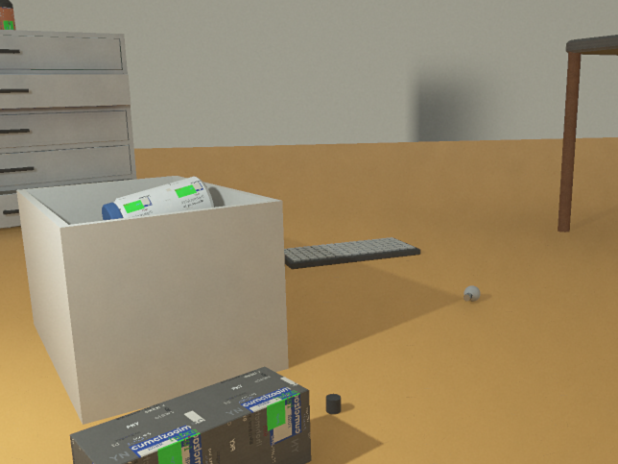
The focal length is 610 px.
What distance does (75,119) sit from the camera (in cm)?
187.9

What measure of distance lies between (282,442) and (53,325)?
14.64 inches

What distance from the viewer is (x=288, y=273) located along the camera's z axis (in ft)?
4.06

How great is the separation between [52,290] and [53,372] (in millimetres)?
135

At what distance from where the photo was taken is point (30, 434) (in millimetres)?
637

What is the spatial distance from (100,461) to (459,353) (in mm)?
518

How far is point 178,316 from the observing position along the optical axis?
0.70 metres

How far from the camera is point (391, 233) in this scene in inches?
62.34

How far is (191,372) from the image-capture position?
2.347ft

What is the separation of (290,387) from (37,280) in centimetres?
45.9

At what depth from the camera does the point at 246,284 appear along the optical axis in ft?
2.41

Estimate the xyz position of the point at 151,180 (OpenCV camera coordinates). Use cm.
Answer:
(-26.8, -8.8, 102.8)

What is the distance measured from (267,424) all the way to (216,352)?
206 mm

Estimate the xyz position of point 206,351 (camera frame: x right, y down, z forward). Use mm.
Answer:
(-122, 142, 722)

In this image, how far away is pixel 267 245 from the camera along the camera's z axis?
74.2cm

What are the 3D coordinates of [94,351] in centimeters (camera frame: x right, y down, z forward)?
(-23.2, 12.9, 65.0)

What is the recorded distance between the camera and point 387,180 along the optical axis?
8.778ft
